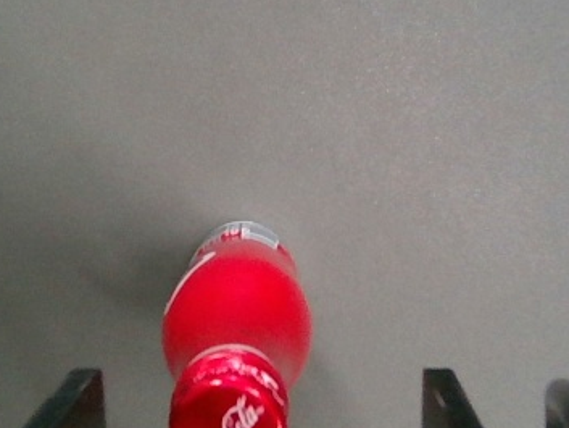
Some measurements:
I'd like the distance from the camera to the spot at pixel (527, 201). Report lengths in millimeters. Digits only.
331
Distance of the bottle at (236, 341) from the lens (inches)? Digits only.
6.3
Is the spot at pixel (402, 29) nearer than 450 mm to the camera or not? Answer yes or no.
Yes
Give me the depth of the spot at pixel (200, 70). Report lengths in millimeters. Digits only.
307
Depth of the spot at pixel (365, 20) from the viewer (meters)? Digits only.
0.311
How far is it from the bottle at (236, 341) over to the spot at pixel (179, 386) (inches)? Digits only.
0.9
